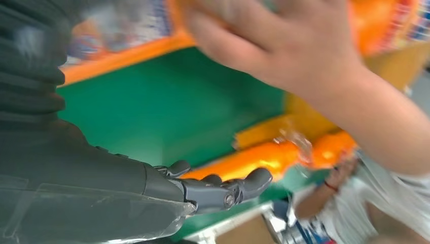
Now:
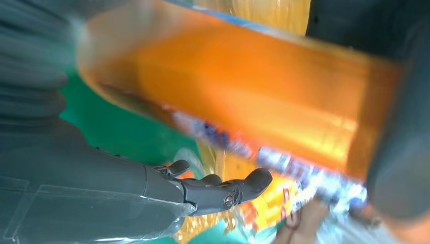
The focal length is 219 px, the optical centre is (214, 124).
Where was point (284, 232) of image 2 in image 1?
[321, 188]
